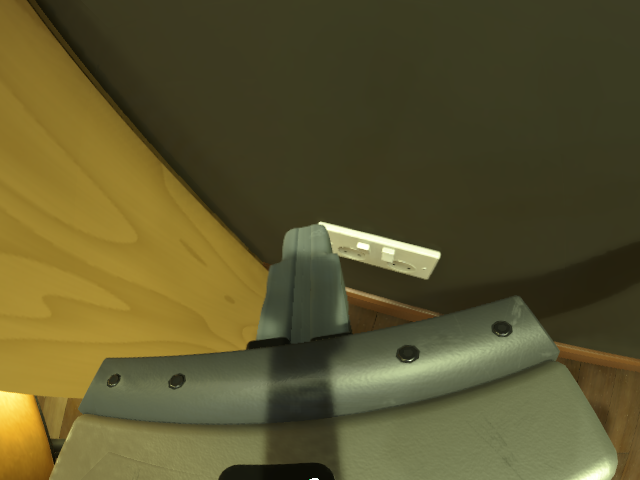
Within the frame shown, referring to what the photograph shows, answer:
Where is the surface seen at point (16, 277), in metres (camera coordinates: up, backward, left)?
(-0.033, -0.179, 0.264)

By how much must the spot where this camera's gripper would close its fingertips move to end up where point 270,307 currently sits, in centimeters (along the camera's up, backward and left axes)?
(-2.0, 5.4, 1.1)

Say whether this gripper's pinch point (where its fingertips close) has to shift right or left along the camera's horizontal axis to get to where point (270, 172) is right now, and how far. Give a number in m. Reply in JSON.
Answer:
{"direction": "left", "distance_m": 0.043}

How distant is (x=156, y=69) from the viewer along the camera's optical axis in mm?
197

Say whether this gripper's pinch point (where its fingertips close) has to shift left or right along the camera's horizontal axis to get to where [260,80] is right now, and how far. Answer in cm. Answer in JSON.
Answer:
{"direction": "left", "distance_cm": 3.4}

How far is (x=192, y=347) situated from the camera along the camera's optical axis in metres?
0.47

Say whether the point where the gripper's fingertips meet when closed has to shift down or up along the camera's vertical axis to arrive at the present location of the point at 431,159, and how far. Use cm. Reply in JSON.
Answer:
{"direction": "up", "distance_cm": 5.7}

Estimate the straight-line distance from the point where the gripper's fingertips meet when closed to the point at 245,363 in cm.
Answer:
9.4

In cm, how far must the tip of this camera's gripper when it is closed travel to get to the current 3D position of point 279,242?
36.3

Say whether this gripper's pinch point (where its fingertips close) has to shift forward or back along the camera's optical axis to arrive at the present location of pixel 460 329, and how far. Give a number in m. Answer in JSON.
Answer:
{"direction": "back", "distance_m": 0.094}

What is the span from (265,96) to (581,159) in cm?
21.0

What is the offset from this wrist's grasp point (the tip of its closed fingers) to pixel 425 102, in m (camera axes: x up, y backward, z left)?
(0.079, -0.005, -0.065)

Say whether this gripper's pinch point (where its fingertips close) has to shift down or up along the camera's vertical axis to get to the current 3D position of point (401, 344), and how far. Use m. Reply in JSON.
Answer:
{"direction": "down", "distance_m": 0.019}

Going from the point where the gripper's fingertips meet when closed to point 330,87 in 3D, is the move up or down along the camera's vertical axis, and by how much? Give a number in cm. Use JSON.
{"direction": "up", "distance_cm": 9.4}

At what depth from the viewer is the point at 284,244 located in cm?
13.6

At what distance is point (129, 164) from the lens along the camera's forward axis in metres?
0.28

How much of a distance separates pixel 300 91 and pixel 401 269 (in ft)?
0.91

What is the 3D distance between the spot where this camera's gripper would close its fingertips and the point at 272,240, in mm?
369

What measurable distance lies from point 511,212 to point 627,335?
444mm

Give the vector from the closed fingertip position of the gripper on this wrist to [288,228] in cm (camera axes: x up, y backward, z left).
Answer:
(1.8, -27.9, 3.8)
